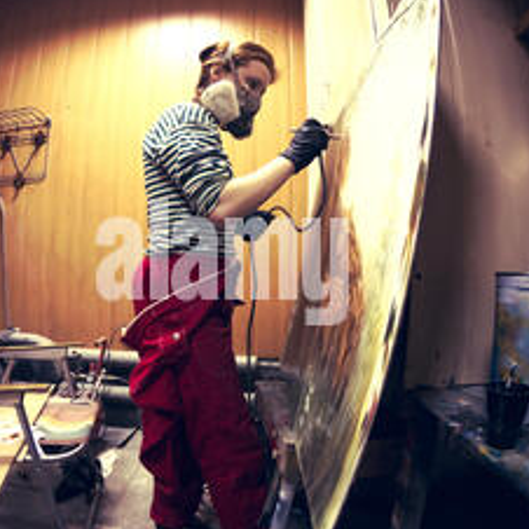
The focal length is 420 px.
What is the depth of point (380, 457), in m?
1.183
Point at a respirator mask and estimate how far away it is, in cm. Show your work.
Location: (232, 104)
Edges: (225, 59), (246, 134)
Size in the image = √((246 − 225)² + (134 − 59)²) = 78 px
Physical size ≈ 21.8 cm
Distance from the camera = focal length × physical size ÷ size in the image = 420 × 21.8 ÷ 78 = 117.4 cm
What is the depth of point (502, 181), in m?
1.037
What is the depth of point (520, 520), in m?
1.165
